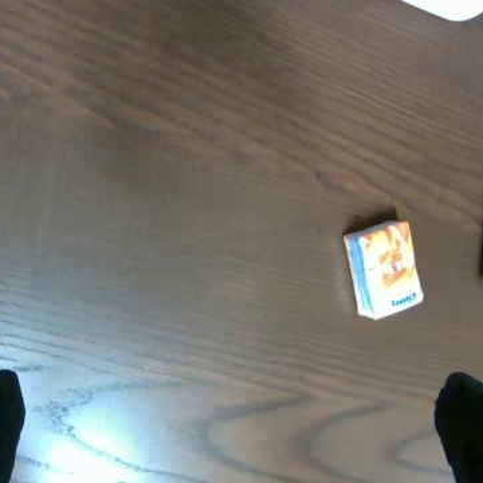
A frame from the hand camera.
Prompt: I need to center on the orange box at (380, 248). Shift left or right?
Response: right

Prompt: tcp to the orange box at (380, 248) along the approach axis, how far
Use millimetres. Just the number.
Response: 253

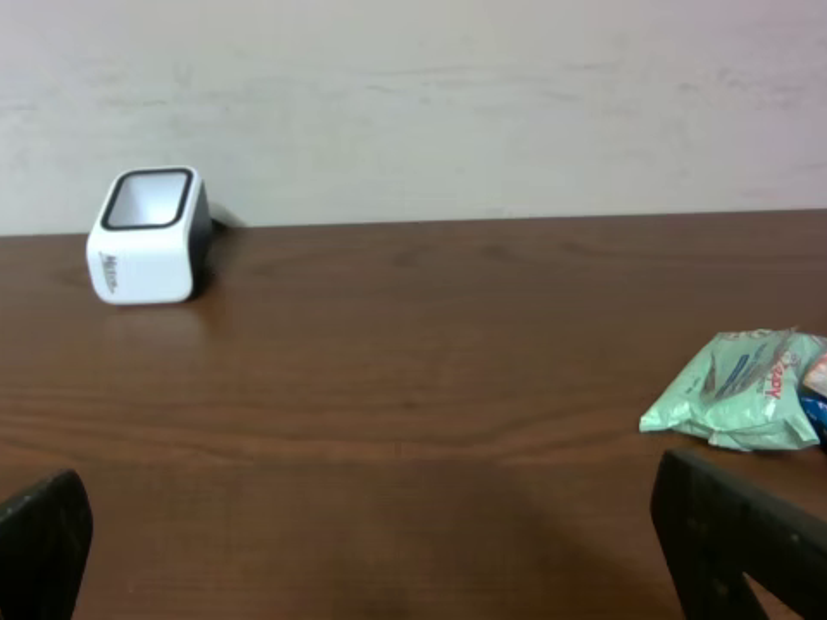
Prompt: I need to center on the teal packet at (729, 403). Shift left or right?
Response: right

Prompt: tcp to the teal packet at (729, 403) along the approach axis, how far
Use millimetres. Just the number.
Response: 189

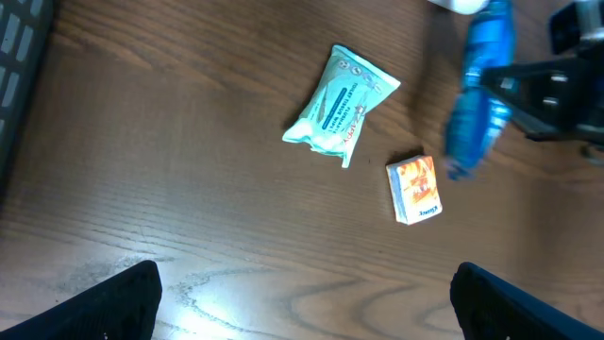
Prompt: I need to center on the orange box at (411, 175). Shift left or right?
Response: right

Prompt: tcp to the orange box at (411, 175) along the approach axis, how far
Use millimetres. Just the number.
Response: 253

